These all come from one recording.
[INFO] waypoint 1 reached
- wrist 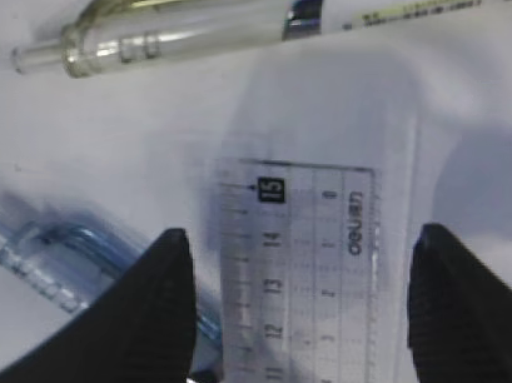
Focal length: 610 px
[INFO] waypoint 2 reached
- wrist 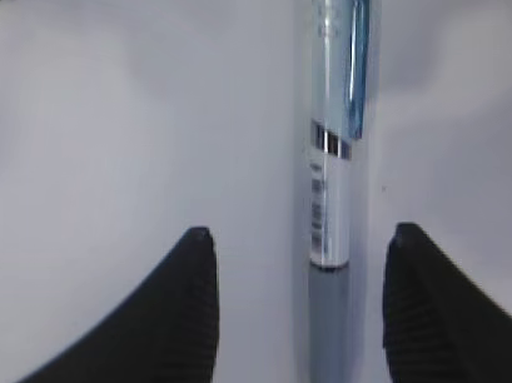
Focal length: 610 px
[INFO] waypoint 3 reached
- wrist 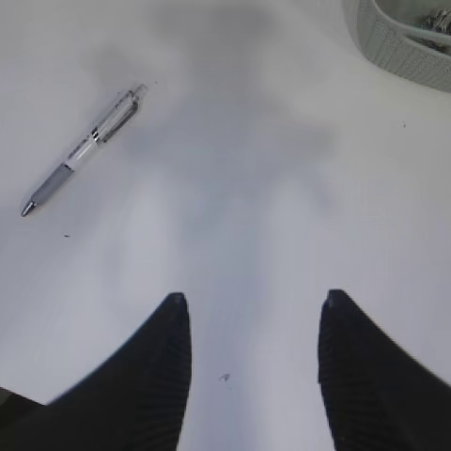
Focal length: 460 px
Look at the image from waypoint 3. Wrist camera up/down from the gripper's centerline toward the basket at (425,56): up
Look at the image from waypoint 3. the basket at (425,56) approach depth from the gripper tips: 25.1 cm
